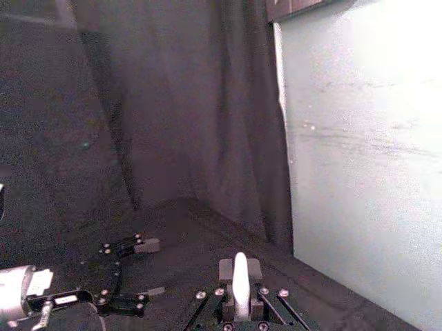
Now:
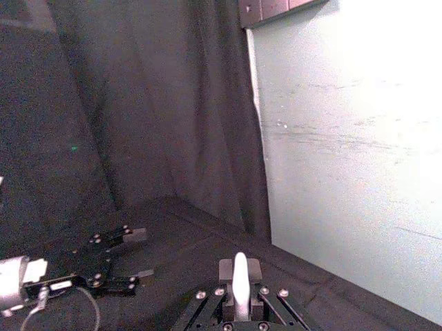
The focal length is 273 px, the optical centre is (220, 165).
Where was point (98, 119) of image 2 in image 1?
[117, 117]
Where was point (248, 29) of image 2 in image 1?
[275, 23]
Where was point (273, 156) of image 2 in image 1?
[297, 159]
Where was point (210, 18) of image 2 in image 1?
[235, 12]
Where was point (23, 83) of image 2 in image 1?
[43, 79]
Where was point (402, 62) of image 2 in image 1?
out of view
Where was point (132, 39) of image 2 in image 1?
[153, 34]
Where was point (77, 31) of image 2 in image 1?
[98, 26]
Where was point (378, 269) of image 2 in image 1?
[414, 289]
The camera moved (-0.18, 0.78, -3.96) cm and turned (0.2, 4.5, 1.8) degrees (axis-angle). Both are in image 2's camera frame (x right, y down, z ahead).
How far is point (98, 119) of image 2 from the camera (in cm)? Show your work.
In image 1: (117, 117)
Lens distortion: small
Corrected for the turn = (117, 117) rotated by (-0.2, -4.5, -1.8) degrees = (90, 120)
Shift in x = 90 - 98 = -8 px, too small to triangulate
Depth by eye: about 74.0 cm
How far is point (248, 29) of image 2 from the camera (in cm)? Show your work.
In image 1: (275, 23)
Lens distortion: small
Corrected for the turn = (275, 23) rotated by (-0.2, -4.5, -1.8) degrees = (249, 25)
Shift in y = 25 - 29 = -4 px, too small to triangulate
Depth by eye: about 81.3 cm
